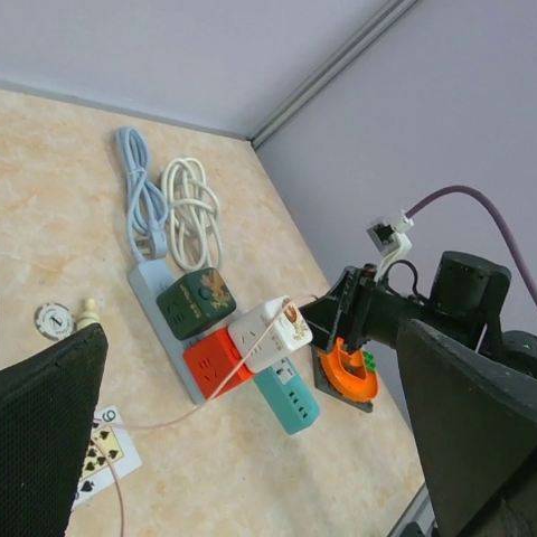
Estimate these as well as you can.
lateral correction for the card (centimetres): left: 13.2
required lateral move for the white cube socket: right
